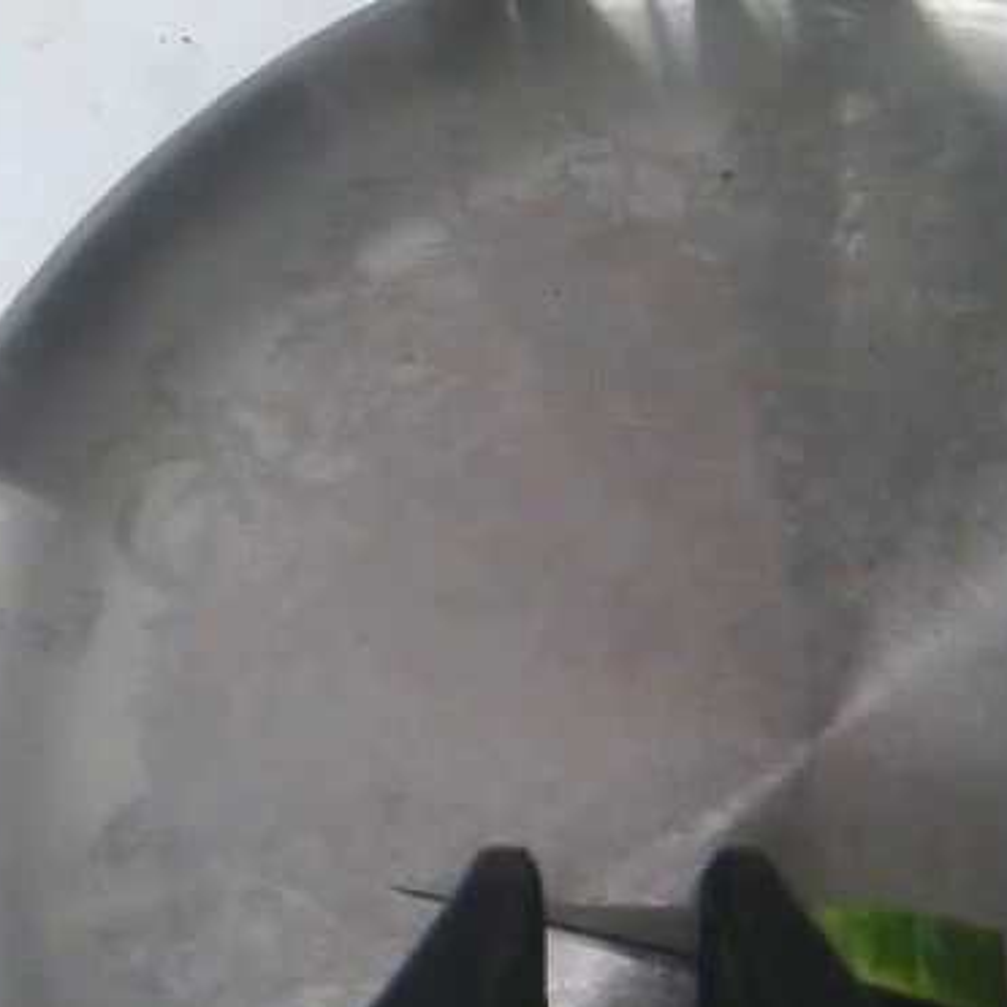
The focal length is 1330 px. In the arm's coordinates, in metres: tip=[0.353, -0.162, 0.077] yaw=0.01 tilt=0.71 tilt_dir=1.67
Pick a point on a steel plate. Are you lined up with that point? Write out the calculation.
Steel plate: at (883, 441)
Where the gripper would land if it went straight down: (648, 985)
Gap right in the picture: about 0.036 m
Gap up in the picture: about 0.078 m
Picture right, in the arm's axes = (cos(yaw), sin(yaw)) = (cos(0.01), sin(0.01)) = (1.000, 0.010)
Picture up, in the arm's axes = (-sin(yaw), cos(yaw)) = (-0.010, 1.000)
Move = gap right * picture right + gap up * picture up = 0.036 * (1.000, 0.010) + 0.078 * (-0.010, 1.000) = (0.035, 0.078) m
New position = tip + move = (0.353, -0.162) + (0.035, 0.078) = (0.388, -0.084) m
Distance to move = sqrt(0.035^2 + 0.078^2) = 0.085 m
Lined up (within 0.02 m)? 0.085 >= 0.02, so no
